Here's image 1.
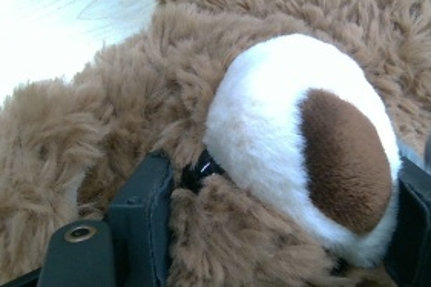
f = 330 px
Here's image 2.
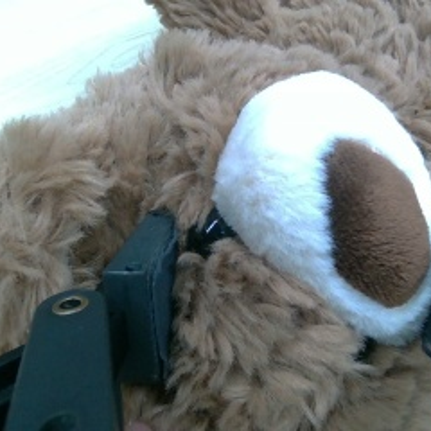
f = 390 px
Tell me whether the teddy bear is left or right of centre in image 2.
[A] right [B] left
B
